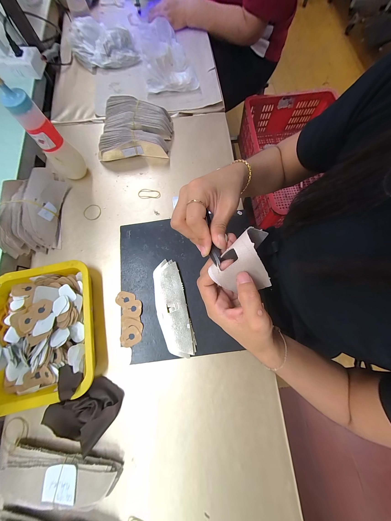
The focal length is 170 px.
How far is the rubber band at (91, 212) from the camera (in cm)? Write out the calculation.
Edges: (83, 212), (101, 212)
Actual size ≈ 4.7 cm
Size in the image = 101 − 83 = 18 px
Depth = focal length × actual size / size in the image = 170 × 4.7 / 18 = 44.4 cm
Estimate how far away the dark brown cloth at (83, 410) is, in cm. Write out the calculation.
Edges: (103, 376), (58, 437)
Actual size ≈ 13.8 cm
Size in the image = √((103 − 58)² + (437 − 376)²) = 76 px
Depth = focal length × actual size / size in the image = 170 × 13.8 / 76 = 30.9 cm
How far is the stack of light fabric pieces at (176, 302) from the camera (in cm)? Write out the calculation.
Edges: (163, 260), (185, 358)
Actual size ≈ 20.7 cm
Size in the image = √((185 − 163)² + (358 − 260)²) = 100 px
Depth = focal length × actual size / size in the image = 170 × 20.7 / 100 = 35.2 cm
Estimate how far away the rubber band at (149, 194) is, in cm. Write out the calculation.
Edges: (138, 193), (160, 193)
Actual size ≈ 6.0 cm
Size in the image = 160 − 138 = 22 px
Depth = focal length × actual size / size in the image = 170 × 6.0 / 22 = 46.4 cm
